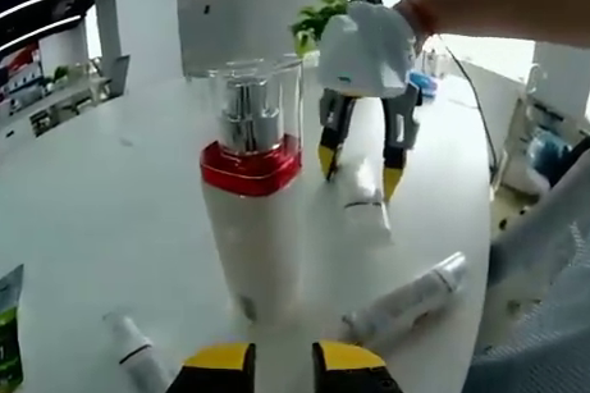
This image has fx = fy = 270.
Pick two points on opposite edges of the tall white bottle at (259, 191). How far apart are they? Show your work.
Actual size: about 4.2 cm
Edges: (204, 191), (298, 191)
Apparent size = 298 - 204 = 94 px
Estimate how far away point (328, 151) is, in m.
0.293
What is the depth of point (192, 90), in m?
0.761
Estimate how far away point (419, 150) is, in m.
0.403
